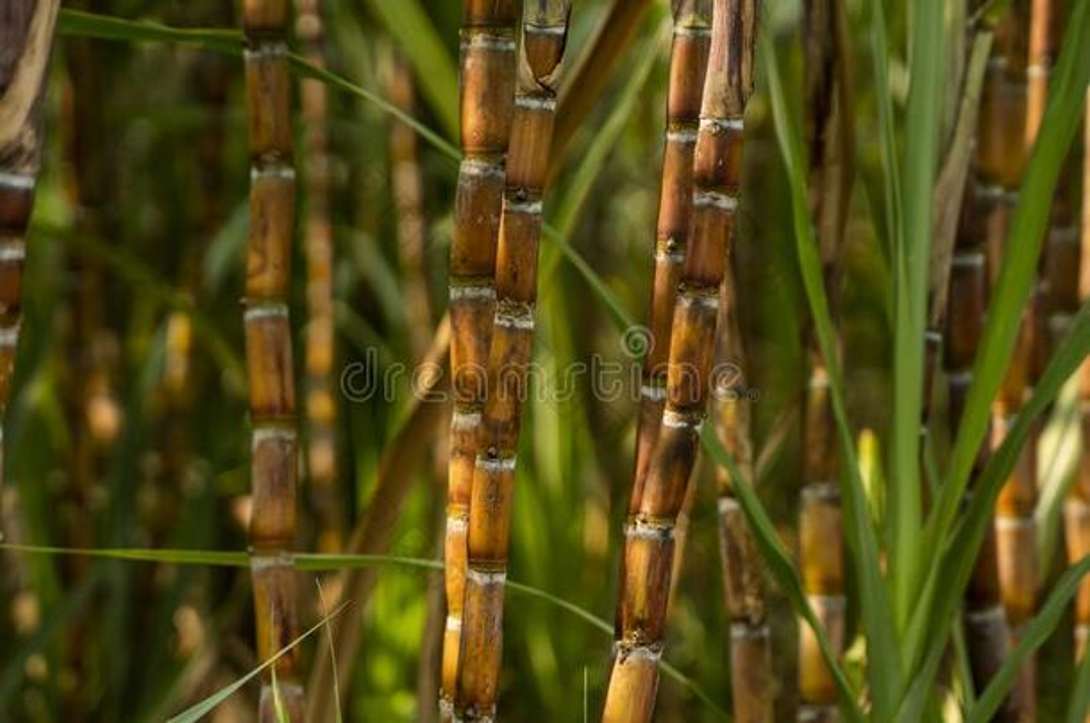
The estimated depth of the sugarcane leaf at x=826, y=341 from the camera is 1.65 metres.
